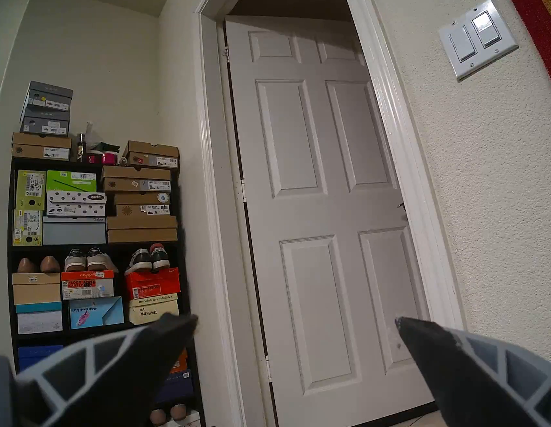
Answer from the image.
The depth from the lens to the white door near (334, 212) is 1.35m.
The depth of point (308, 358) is 1.16m.
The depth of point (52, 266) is 1.18m.
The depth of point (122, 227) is 1.35m.
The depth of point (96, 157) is 1.44m.
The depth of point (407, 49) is 0.61m.
